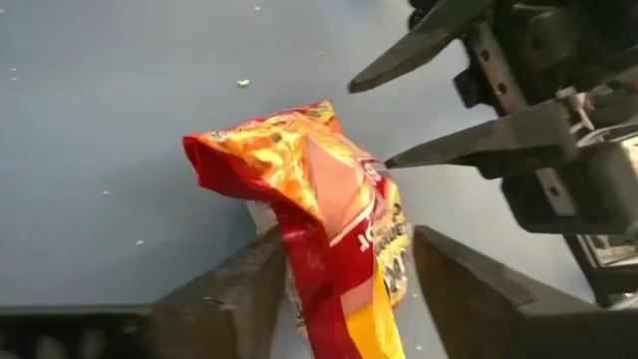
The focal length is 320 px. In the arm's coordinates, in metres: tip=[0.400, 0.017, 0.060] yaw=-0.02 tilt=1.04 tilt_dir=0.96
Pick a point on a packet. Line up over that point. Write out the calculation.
Packet: pixel (282, 161)
Spot straight below the gripper: (258, 264)
Gap right in the picture ~ -0.034 m, after correcting for the viewing angle (in raw pixels, the point is right of the landing spot)
Gap up in the picture ~ 0.015 m
Picture right, in the arm's axes = (cos(yaw), sin(yaw)) = (cos(-0.02), sin(-0.02)) = (1.000, -0.020)
Picture up, in the arm's axes = (-sin(yaw), cos(yaw)) = (0.020, 1.000)
Move = gap right * picture right + gap up * picture up = -0.034 * (1.000, -0.020) + 0.015 * (0.020, 1.000) = (-0.034, 0.016) m
New position = tip + move = (0.400, 0.017) + (-0.034, 0.016) = (0.366, 0.033) m
Distance to move = sqrt((-0.034)**2 + 0.016**2) = 0.038 m
Lined up already (within 0.02 m)? 0.038 >= 0.02, so no
